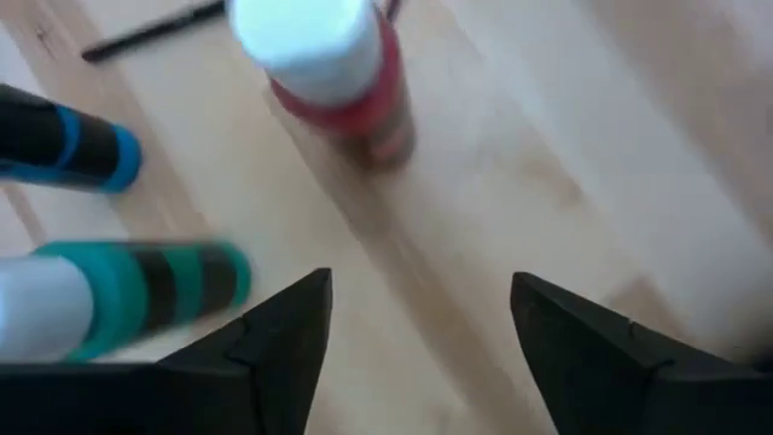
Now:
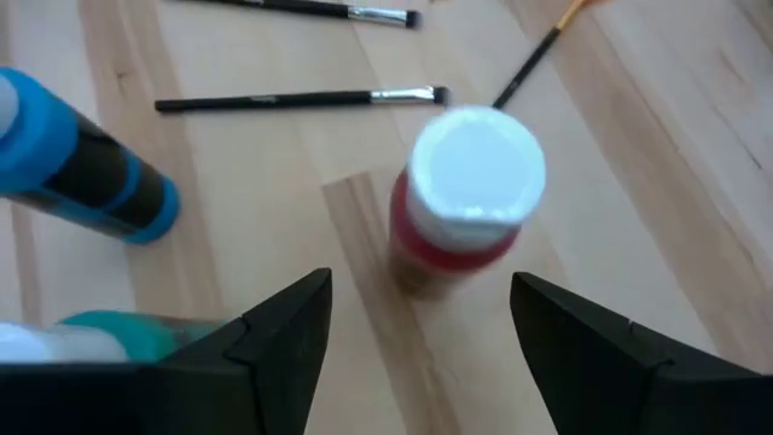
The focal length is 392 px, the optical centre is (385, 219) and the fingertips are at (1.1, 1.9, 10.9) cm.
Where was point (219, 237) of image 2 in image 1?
[184, 169]
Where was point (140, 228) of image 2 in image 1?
[107, 178]
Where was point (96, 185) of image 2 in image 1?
[32, 145]
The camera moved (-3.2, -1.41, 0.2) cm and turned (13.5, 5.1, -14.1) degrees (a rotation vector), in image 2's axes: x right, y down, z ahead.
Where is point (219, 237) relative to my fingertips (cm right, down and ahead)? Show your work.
Match in image 1: (184, 169)
Lens distortion: small
Corrected for the turn = (184, 169) rotated by (-13.5, -5.1, 14.1) degrees = (150, 207)
Disparity in x = 150 − 219 = -69 px
Pixels from centre = 150 − 385 = -235 px
Depth = (focal length × move right − pixels from centre × move ahead) ÷ disparity = (392 × (-3.2) − (-235) × 0.2) ÷ (-69) = (-1254.4 − (-47)) ÷ (-69) = -1207.4 ÷ (-69) = 17.5 cm
Right of the camera = (x − centre x) × depth ÷ focal length = (219 − 385) × 17.5 ÷ 392 = -7.4 cm
Down from the camera = (y − centre y) × depth ÷ focal length = (237 − 219) × 17.5 ÷ 392 = 0.8 cm
Offset = (right, down, depth) − fingertips = (-7.4, 0.8, 17.5) − (1.1, 1.9, 10.9) = (-8.5, -1.1, 6.6) cm
Is that point where the fingertips would close? no
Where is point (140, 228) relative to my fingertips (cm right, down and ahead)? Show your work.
Match in image 1: (107, 178)
Lens distortion: small
Corrected for the turn = (107, 178) rotated by (-13.5, -5.1, 14.1) degrees = (65, 196)
Disparity in x = 65 − 140 = -75 px
Pixels from centre = 65 − 385 = -320 px
Depth = (focal length × move right − pixels from centre × move ahead) ÷ disparity = (392 × (-3.2) − (-320) × 0.2) ÷ (-75) = (-1254.4 − (-64)) ÷ (-75) = -1190.4 ÷ (-75) = 15.9 cm
Right of the camera ≈ -10.1 cm
Down from the camera ≈ 0.4 cm
Offset = (right, down, depth) − fingertips = (-10.1, 0.4, 15.9) − (1.1, 1.9, 10.9) = (-11.2, -1.5, 5.0) cm
Is that point where the fingertips would close? no
